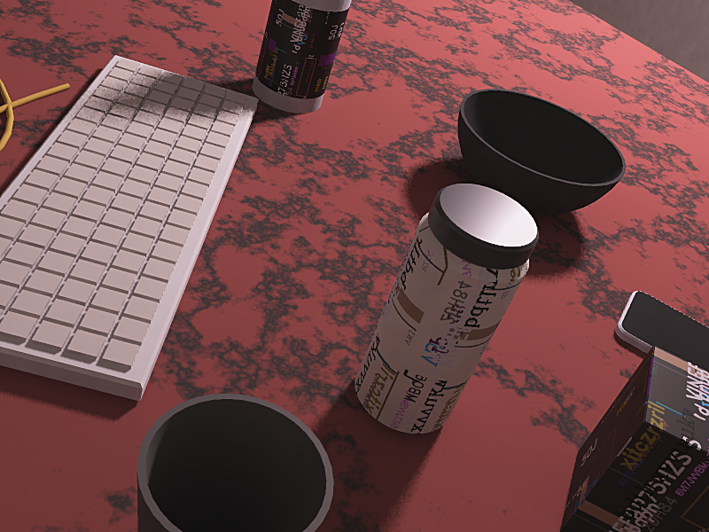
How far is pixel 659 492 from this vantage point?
16.57 inches

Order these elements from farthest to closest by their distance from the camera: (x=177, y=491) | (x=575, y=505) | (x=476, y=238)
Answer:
1. (x=575, y=505)
2. (x=476, y=238)
3. (x=177, y=491)

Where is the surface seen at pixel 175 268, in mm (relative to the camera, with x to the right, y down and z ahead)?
(-113, 1, 518)

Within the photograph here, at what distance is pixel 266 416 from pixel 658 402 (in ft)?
0.668

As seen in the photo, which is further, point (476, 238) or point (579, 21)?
point (579, 21)

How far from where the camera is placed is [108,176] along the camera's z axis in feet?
1.863

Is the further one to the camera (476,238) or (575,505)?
(575,505)

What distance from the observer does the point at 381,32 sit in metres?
0.964

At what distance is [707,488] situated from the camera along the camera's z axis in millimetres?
409

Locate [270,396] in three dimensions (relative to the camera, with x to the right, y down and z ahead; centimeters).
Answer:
(-4.9, 7.6, 47.7)

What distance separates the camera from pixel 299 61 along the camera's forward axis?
28.30 inches

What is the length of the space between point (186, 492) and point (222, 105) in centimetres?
40.6

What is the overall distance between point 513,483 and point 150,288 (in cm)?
24.4

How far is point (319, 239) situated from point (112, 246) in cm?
15.8

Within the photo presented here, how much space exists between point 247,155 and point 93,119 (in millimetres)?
124

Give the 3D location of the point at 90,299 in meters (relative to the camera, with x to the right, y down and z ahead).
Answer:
(-0.153, 0.019, 0.477)

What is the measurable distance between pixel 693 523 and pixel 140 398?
0.976 ft

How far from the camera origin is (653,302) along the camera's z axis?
0.660 meters

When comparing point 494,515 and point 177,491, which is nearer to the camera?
point 177,491

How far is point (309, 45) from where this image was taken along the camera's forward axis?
2.331 feet

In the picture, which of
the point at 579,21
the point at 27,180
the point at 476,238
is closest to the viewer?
the point at 476,238

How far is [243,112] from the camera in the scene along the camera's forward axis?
0.696m

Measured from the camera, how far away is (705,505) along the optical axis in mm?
414
